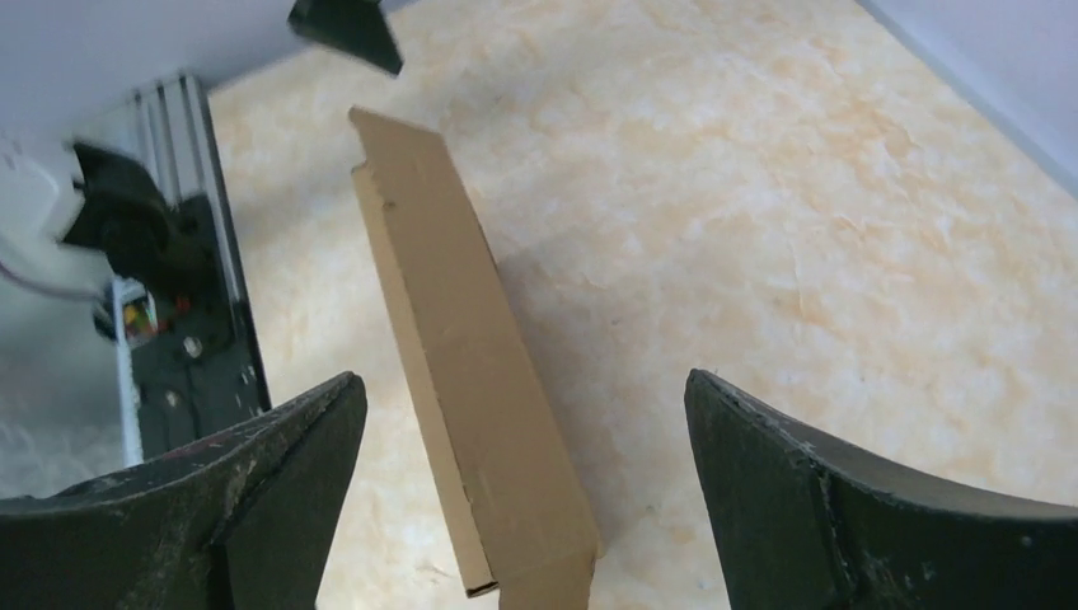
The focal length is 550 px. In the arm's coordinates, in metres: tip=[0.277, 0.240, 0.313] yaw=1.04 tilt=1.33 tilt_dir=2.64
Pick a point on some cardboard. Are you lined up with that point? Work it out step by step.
Cardboard: at (510, 492)
Where the gripper would land if lowered vertically: (562, 462)
Offset right in the picture ≈ -0.020 m
Offset up in the picture ≈ -0.016 m
Picture right, in the arm's axes = (cos(yaw), sin(yaw)) = (cos(1.04), sin(1.04)) = (0.506, 0.862)
Picture up, in the arm's axes = (-sin(yaw), cos(yaw)) = (-0.862, 0.506)
Move = offset right * picture right + offset up * picture up = -0.020 * (0.506, 0.862) + (-0.016) * (-0.862, 0.506) = (0.004, -0.025) m
Target = tip + move = (0.277, 0.240) + (0.004, -0.025) = (0.281, 0.215) m
Length of the move = sqrt(0.004^2 + (-0.025)^2) = 0.025 m
Lined up (within 0.02 m)? 0.025 >= 0.02, so no
